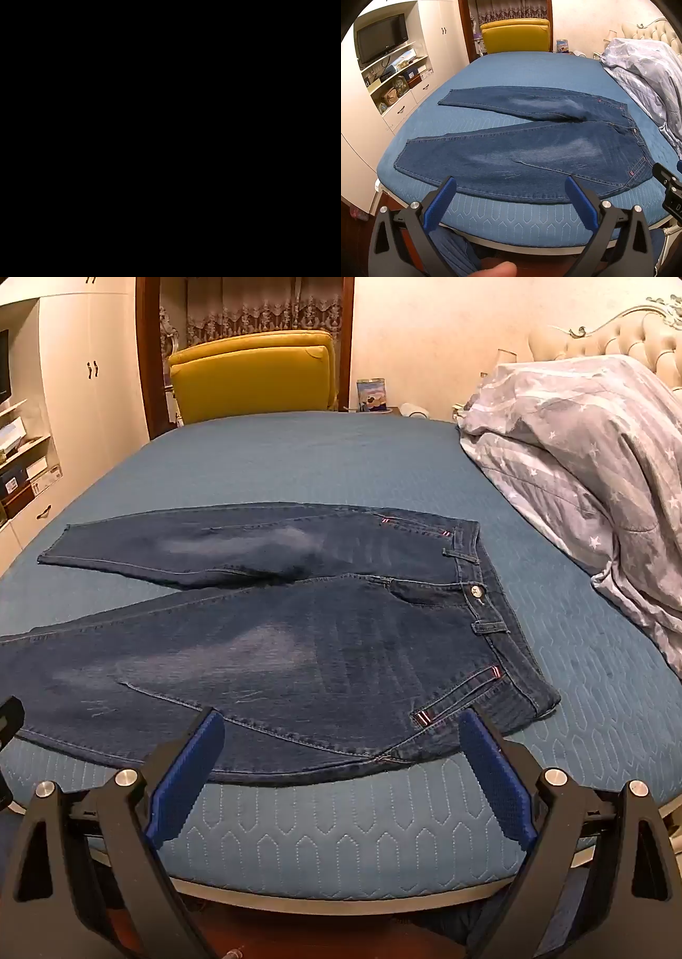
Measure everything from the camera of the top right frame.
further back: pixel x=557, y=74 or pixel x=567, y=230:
pixel x=557, y=74
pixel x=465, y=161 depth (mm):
353
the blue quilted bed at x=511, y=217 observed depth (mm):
255
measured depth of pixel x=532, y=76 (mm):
742
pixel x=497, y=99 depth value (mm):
546
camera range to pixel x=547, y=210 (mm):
255
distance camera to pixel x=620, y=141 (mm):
334
